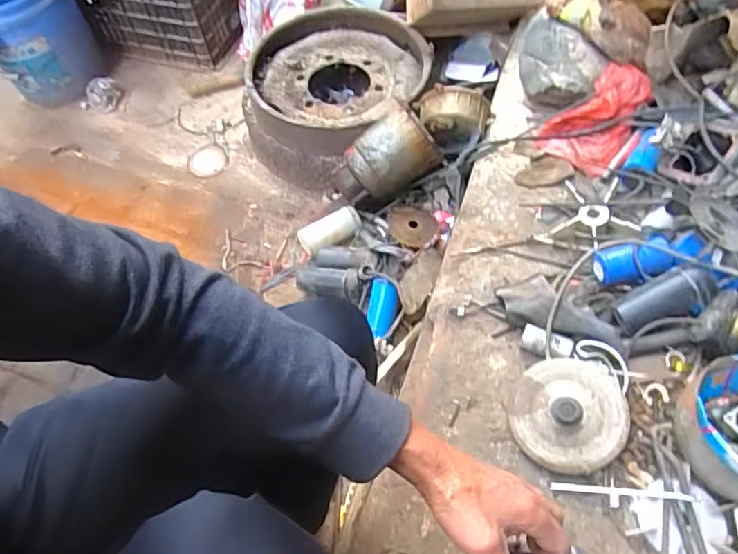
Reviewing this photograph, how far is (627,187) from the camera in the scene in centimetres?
93.5

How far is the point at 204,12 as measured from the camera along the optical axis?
1.474m

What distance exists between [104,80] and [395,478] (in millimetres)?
1310

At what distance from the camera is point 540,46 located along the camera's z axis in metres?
1.051

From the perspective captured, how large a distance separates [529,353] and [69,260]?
645mm

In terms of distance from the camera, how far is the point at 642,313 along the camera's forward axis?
0.781m

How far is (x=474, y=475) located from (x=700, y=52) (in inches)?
34.76

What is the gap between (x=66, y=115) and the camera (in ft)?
4.799

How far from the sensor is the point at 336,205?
1181 mm

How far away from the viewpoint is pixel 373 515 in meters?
0.714

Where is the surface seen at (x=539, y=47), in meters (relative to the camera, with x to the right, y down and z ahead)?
(0.319, -0.430, 1.056)

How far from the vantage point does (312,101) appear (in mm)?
1248

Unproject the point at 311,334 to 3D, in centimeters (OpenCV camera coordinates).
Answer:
(-4.4, 4.4, 41.3)

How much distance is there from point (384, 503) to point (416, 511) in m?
0.049

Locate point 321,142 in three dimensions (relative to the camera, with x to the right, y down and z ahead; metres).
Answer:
(-0.099, -0.279, 1.151)

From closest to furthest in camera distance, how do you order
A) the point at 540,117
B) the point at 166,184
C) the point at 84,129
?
the point at 540,117
the point at 166,184
the point at 84,129

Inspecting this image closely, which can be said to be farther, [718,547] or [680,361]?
[680,361]

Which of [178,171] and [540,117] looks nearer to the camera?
[540,117]

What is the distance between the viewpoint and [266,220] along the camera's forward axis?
1.197m

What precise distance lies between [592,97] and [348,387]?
82.7 cm

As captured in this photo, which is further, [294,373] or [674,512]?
[674,512]

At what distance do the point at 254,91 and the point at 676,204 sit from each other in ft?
2.815

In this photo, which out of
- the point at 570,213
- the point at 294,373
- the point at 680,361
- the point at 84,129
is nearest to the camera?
the point at 294,373
